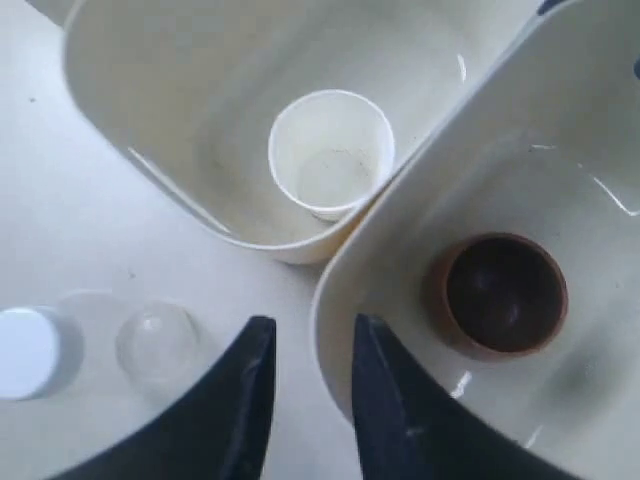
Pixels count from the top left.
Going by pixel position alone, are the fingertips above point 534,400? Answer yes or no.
Yes.
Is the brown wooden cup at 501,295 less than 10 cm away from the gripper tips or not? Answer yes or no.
No.
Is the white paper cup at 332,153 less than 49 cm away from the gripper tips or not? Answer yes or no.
Yes.
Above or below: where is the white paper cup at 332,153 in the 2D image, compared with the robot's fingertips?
Above.
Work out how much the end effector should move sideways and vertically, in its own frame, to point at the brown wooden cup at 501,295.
12.3 cm to the right; 9.0 cm down.
